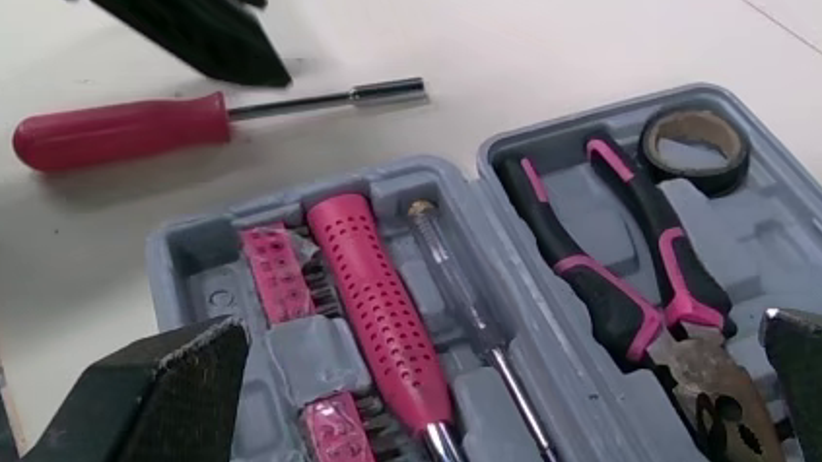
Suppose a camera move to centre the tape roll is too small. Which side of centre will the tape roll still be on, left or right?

right

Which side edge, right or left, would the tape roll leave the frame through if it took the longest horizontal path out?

left

